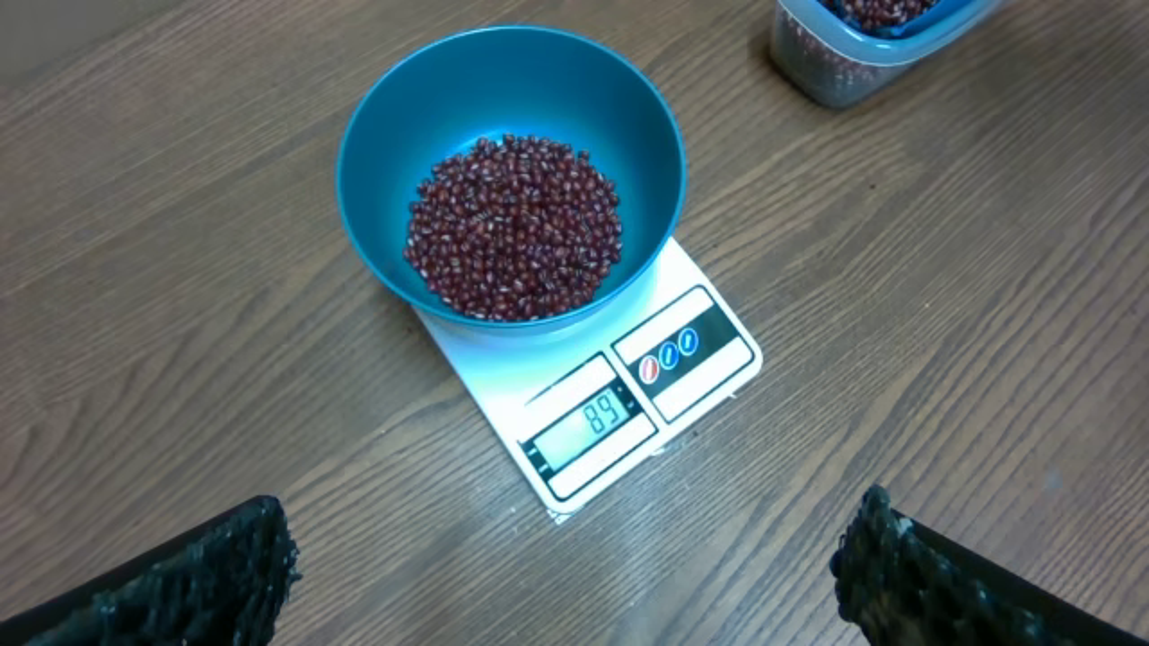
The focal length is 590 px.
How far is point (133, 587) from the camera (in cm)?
6.5
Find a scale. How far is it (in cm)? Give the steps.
Position in the image: (593, 388)
Opposite edges: (489, 418), (701, 271)
Apparent span = sqrt((701 - 489)**2 + (418 - 271)**2) = 258 px
Actual span ~ 15.1 cm
Depth = focal length * actual span / apparent span = 590 * 15.1 / 258 = 34.5 cm
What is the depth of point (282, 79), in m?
0.419
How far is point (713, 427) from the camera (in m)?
0.340
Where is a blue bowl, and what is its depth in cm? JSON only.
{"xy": [525, 81], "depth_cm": 33.1}
